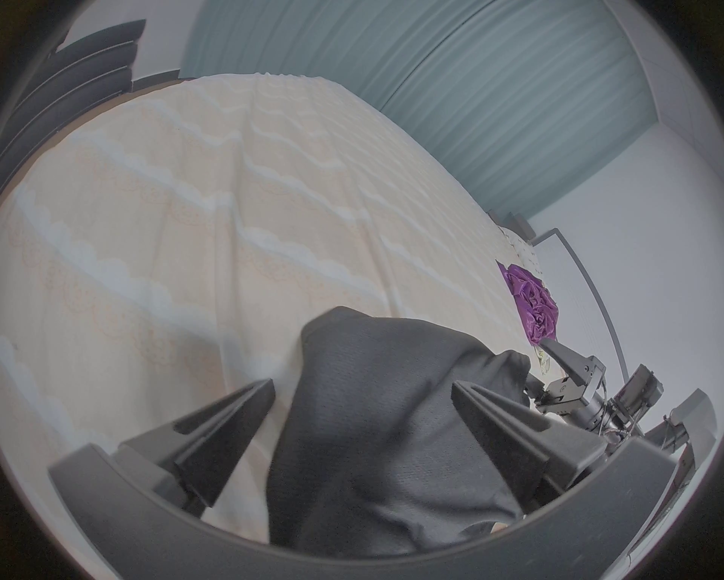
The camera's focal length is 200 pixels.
### Estimate depth: the surface at (330,179).
Roughly 19.6 cm

### Depth reading at the surface at (538,252)?
Roughly 133.5 cm

### Say which is nearer to the lens: the surface at (320,421) or the surface at (309,167).
The surface at (320,421)

### Which is the closer of the two, the surface at (305,421) or the surface at (362,209)?
The surface at (305,421)

